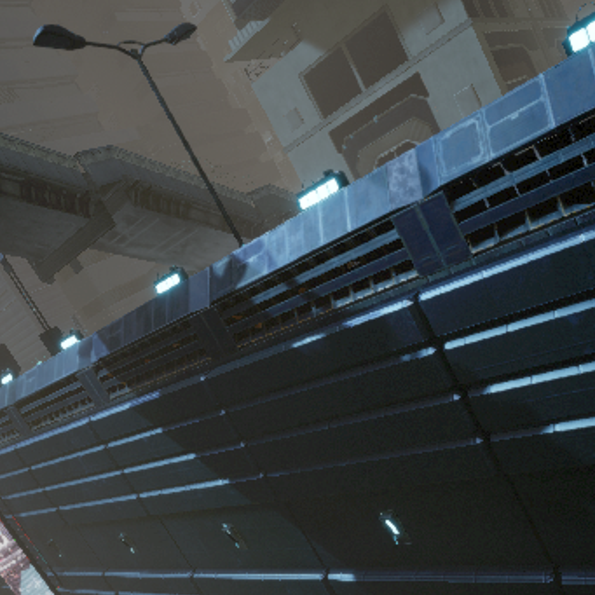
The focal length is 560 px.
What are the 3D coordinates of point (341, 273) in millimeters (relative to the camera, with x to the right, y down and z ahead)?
(865, -432, 10694)

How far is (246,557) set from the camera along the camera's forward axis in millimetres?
15725

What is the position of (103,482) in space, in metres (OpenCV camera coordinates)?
(-6.25, 6.08, 18.23)

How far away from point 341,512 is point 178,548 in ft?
25.3

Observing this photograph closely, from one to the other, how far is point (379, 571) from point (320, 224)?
8.30 meters

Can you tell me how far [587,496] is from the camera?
9.01 metres

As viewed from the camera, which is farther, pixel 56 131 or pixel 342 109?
pixel 56 131

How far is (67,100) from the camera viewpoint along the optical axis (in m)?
43.6

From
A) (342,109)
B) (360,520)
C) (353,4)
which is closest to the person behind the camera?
(360,520)

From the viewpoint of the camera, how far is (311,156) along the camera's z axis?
32.1m

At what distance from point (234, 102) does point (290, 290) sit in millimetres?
68507

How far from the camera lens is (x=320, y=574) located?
13896mm

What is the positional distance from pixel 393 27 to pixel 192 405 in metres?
21.6

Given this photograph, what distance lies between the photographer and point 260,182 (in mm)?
55215

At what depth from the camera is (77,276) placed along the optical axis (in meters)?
39.8

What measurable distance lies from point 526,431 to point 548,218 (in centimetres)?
355

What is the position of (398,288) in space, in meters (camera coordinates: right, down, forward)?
(1.82, -0.13, 9.82)

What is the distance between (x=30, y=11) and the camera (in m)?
44.3

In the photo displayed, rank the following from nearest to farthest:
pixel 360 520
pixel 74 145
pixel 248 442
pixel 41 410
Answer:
pixel 360 520, pixel 248 442, pixel 41 410, pixel 74 145

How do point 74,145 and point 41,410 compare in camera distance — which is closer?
point 41,410

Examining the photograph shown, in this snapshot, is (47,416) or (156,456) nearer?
(156,456)

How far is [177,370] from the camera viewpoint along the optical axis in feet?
47.2

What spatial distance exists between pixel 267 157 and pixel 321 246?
6891cm
